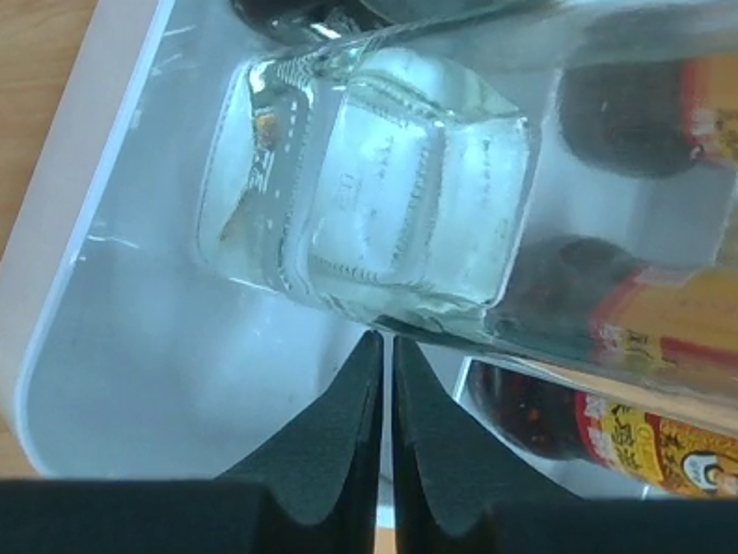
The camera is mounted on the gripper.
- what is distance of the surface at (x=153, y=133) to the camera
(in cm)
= 15.8
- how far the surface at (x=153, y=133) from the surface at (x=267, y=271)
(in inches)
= 1.5
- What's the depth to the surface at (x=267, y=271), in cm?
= 16.4
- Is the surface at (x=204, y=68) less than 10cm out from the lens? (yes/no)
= No.
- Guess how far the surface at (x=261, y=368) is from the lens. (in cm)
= 18.2
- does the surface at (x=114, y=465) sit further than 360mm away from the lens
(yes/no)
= No.
